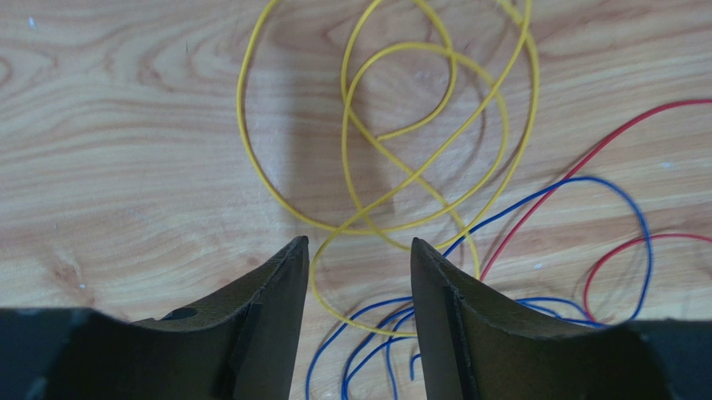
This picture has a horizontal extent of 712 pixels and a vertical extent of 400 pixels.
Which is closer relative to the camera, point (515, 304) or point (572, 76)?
point (515, 304)

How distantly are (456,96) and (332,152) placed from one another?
0.191 feet

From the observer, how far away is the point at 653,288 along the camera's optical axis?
19.6 centimetres

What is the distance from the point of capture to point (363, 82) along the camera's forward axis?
0.149 m

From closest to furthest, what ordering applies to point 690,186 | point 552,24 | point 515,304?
point 515,304
point 552,24
point 690,186

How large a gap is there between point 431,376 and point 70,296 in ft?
0.607

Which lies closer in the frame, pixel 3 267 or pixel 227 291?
pixel 227 291

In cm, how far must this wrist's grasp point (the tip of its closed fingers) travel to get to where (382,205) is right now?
3.0

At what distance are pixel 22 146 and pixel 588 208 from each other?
25.9 centimetres

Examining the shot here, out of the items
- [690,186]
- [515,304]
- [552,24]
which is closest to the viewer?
[515,304]

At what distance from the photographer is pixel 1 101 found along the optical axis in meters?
0.146

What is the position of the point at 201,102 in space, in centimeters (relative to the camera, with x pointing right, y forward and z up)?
(-6.6, 14.9, 4.2)

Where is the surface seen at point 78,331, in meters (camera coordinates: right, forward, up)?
(-0.026, 0.033, -0.012)

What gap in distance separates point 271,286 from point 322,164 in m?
0.079

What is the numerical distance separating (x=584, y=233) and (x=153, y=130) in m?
0.208

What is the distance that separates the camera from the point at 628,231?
181mm

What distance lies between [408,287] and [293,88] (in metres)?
0.112

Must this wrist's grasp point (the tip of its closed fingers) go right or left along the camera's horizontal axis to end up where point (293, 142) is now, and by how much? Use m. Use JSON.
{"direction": "left", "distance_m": 0.029}

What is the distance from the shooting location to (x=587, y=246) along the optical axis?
184 millimetres

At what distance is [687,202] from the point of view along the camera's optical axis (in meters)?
0.176

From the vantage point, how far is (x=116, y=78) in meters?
0.144

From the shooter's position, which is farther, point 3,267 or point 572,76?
point 3,267

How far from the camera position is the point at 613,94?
15.5cm

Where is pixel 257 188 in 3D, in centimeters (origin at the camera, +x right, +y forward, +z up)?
(-4.7, 16.5, 0.7)

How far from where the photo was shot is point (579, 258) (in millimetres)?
186

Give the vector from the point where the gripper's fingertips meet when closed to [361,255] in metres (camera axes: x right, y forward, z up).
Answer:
(0.001, 0.031, -0.007)

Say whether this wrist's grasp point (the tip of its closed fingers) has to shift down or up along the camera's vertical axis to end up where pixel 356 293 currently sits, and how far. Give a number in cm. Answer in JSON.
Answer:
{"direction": "down", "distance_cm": 2.8}
